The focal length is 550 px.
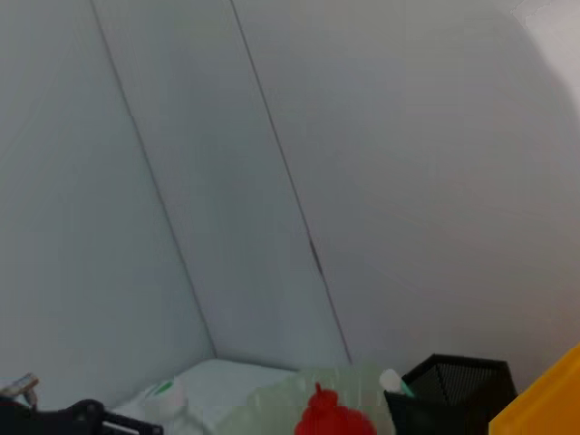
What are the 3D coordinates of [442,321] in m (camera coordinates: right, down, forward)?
(0.157, 0.110, 0.590)

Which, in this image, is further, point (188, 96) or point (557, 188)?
point (188, 96)

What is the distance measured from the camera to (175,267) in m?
1.022

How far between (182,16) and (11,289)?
49.2 cm

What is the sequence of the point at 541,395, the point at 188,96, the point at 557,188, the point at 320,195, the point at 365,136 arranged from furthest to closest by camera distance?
the point at 188,96 > the point at 320,195 > the point at 365,136 > the point at 557,188 > the point at 541,395

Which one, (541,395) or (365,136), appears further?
(365,136)

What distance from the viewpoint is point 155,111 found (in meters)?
0.921

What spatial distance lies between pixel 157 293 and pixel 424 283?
566mm

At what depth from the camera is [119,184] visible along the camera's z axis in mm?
977

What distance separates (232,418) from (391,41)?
0.433m

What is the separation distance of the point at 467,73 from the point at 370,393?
1.166ft

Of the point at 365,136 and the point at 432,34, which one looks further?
the point at 365,136

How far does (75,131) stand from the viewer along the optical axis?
37.11 inches

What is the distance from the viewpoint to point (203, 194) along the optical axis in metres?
0.888

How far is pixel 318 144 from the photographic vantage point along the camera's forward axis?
0.646 m

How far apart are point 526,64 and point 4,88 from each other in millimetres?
789

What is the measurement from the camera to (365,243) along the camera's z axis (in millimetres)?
639

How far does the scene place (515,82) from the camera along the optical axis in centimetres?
45.5

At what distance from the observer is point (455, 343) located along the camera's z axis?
58.7 cm

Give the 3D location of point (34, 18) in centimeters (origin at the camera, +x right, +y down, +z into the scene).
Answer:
(-43.7, -33.5, 92.6)

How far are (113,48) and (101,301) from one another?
0.438 metres

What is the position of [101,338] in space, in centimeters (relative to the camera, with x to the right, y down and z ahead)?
(-32.9, 20.2, 93.2)

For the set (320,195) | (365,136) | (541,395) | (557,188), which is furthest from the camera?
(320,195)
